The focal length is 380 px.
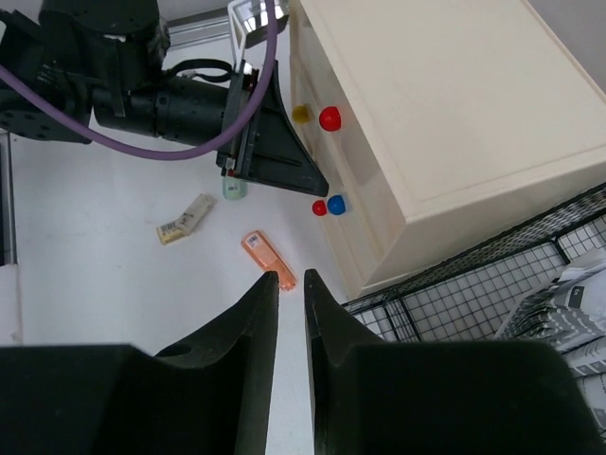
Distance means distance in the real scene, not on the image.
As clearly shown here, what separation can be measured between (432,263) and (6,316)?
0.471 meters

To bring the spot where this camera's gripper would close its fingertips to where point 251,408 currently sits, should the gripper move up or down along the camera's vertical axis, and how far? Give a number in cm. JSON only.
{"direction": "down", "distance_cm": 1.8}

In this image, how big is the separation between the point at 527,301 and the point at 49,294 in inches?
19.08

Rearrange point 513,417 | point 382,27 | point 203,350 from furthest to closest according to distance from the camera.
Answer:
1. point 382,27
2. point 203,350
3. point 513,417

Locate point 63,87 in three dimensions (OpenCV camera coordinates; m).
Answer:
(-0.171, -0.101, 0.262)

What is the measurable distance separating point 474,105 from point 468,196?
71 millimetres

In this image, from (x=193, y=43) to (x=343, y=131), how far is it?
18.00 inches

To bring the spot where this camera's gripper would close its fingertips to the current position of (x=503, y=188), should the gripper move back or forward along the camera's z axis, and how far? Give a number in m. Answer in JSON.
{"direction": "forward", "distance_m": 0.074}

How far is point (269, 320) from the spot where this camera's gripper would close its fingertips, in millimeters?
40

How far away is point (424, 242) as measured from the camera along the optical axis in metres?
0.266

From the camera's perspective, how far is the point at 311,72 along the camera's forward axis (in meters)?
0.318

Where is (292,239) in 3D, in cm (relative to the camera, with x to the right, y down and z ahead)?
(-1.6, 1.1, 46.6)

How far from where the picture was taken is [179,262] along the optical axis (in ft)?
1.481

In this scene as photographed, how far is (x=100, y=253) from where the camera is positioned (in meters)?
0.454

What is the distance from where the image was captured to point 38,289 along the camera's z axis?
17.17 inches

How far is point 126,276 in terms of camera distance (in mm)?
444

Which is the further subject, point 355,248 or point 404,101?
point 355,248

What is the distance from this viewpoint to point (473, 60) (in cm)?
26.3

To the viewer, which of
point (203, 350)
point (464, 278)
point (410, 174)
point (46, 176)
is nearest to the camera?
point (203, 350)

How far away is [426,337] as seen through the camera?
1.378ft

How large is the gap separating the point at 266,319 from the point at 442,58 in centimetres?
24.2

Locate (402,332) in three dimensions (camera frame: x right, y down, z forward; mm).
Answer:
(110, 115, 421)

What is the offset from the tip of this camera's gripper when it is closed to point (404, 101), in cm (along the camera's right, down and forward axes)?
(7.2, -10.4, 9.9)

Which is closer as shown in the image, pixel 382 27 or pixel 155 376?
pixel 155 376

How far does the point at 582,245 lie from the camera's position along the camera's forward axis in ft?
1.510

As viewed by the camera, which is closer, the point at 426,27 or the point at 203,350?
the point at 203,350

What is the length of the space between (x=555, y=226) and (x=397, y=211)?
26.5 cm
